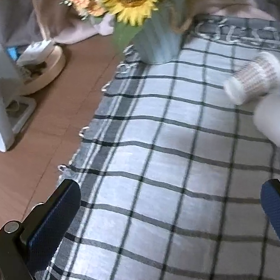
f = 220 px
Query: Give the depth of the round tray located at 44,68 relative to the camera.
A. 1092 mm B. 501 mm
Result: B
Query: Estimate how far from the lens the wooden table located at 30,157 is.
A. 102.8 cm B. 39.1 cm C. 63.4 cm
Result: B
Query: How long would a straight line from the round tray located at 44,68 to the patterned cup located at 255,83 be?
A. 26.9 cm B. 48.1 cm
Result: B
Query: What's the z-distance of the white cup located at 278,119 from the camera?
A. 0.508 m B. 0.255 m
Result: B
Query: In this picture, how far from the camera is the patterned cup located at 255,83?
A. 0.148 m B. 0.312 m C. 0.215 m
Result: B
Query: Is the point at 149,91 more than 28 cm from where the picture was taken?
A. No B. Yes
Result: B
